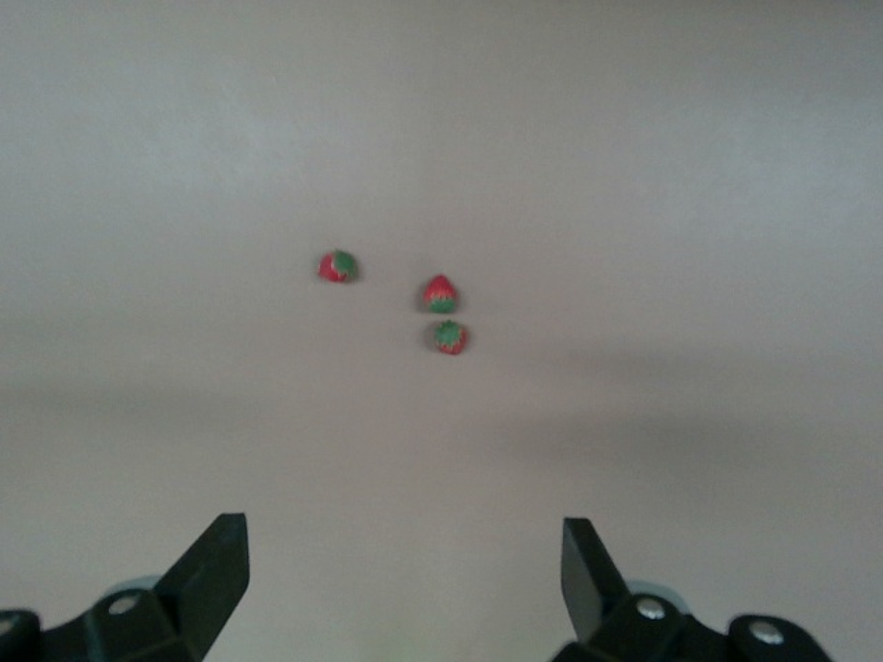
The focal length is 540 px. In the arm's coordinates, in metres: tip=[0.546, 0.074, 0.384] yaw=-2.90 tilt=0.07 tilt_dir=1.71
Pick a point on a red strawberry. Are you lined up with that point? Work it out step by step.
Red strawberry: at (439, 295)
Spot straight below the gripper: (433, 321)
Error right in the picture ≈ 0.007 m
Error up in the picture ≈ 0.028 m
Picture right, in the arm's axes = (cos(yaw), sin(yaw)) = (cos(-2.90), sin(-2.90)) = (-0.971, -0.239)
Picture up, in the arm's axes = (-sin(yaw), cos(yaw)) = (0.239, -0.971)
Move = error right · picture right + error up · picture up = 0.007 · (-0.971, -0.239) + 0.028 · (0.239, -0.971) = (0.000, -0.029) m
Goal = tip + move = (0.546, 0.074) + (0.000, -0.029) = (0.546, 0.045) m
Length of the move = √(0.000² + (-0.029)²) = 0.029 m
Lined up (within 0.02 m)? 0.029 ≥ 0.02, so no
